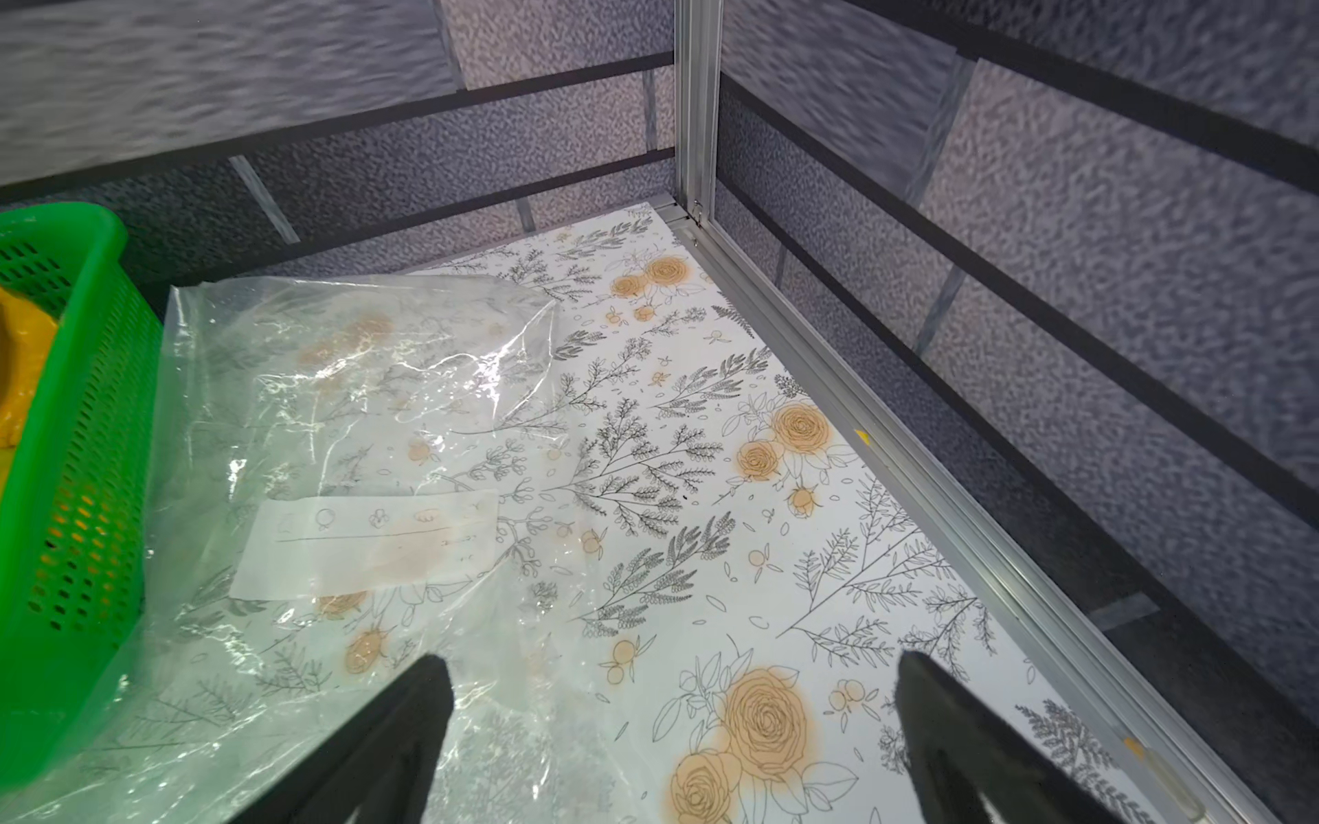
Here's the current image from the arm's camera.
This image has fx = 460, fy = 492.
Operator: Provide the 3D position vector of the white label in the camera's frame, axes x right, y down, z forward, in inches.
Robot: (-8.3, 2.9, 11.1)
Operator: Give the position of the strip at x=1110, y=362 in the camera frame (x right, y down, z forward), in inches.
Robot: (8.9, -1.0, 9.2)
